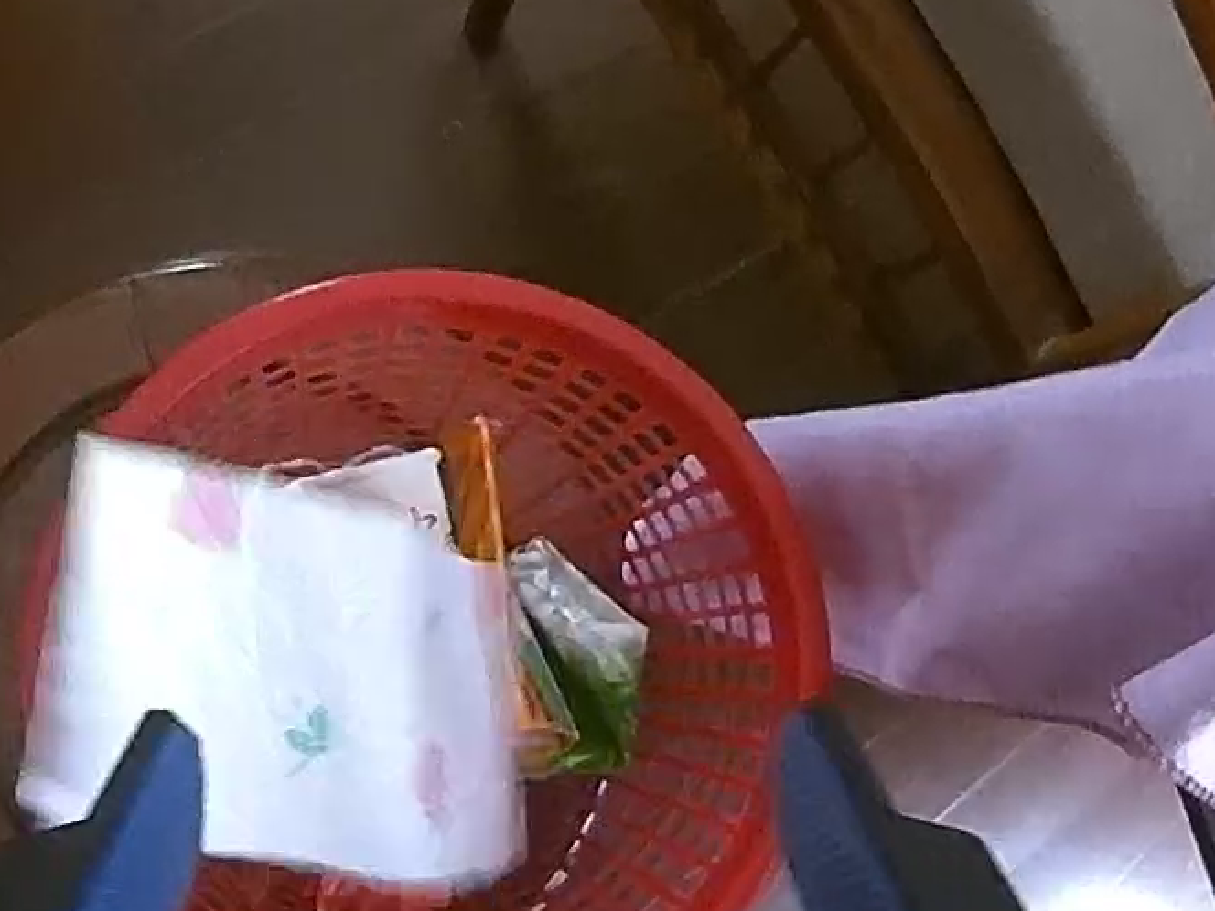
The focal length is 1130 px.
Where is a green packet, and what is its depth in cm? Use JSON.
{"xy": [595, 644], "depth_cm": 35.9}
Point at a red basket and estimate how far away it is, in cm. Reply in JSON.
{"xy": [626, 454], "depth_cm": 33.4}
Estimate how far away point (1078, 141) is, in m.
0.46
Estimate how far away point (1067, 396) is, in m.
0.22
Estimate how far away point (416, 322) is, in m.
0.30
